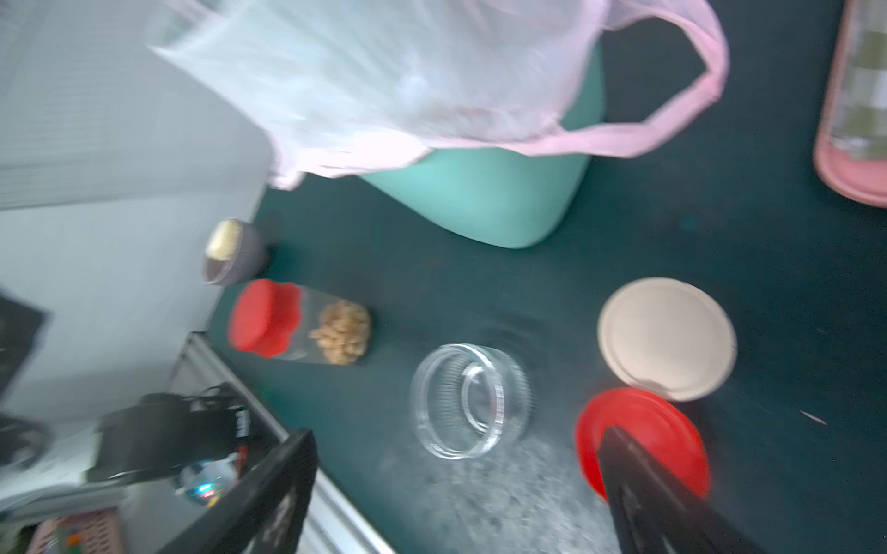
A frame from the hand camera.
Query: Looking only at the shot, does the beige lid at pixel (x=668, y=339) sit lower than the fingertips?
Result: no
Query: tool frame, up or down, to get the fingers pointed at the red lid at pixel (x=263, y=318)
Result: down
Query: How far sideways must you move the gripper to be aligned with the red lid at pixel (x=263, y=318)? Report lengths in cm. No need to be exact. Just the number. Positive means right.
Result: -18
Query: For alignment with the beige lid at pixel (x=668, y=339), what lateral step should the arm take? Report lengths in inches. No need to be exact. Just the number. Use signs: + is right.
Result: +6
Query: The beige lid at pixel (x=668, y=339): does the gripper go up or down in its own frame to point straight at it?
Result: down
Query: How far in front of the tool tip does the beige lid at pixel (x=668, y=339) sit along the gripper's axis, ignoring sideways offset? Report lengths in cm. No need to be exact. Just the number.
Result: 12
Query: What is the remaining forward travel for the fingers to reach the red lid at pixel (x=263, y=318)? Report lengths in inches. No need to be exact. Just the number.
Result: 7
